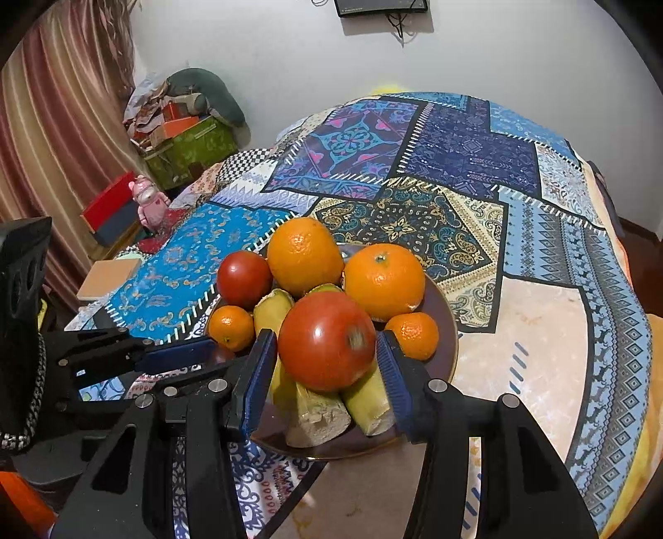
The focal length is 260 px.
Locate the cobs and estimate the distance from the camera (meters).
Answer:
(315,414), 0.113 meters

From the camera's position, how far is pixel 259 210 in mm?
355

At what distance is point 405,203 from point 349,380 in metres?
0.234

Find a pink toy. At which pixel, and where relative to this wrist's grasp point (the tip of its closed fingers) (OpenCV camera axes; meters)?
(147,202), offset (-0.640, -0.299, 0.615)

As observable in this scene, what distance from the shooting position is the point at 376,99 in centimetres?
42.9

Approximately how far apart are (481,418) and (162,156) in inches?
64.74

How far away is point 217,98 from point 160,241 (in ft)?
3.273

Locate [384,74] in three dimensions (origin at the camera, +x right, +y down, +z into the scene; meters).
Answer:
(0.287, -0.951, 0.920)

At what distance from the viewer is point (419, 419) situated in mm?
64

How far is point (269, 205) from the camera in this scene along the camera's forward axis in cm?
35.5

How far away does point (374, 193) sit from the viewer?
1.030 feet

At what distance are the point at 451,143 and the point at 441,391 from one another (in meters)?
0.388

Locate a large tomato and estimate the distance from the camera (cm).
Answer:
(327,340), 10.6 cm

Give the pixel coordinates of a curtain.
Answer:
[53, 124]

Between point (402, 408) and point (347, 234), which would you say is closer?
point (402, 408)

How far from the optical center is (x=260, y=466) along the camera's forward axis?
0.130 meters

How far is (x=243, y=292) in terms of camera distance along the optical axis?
19.0cm

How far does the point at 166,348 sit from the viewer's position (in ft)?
0.436

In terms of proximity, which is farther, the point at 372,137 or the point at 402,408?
the point at 372,137

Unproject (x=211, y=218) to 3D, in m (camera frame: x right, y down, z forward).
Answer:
(-0.171, -0.087, 0.361)

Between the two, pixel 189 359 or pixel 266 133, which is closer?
pixel 189 359
